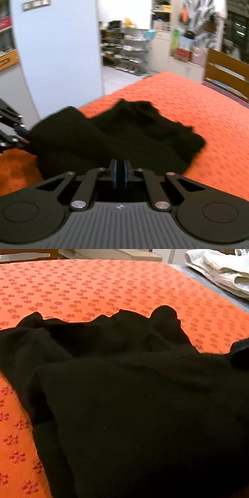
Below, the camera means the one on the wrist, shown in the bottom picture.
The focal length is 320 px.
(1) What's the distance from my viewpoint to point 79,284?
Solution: Maybe 21 inches.
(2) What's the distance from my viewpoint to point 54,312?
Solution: Maybe 17 inches.
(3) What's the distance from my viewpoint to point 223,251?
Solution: Maybe 37 inches.
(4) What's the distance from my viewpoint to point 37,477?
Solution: Maybe 8 inches.
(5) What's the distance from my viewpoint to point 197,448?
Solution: Maybe 6 inches.
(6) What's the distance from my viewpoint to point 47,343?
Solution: Maybe 11 inches.
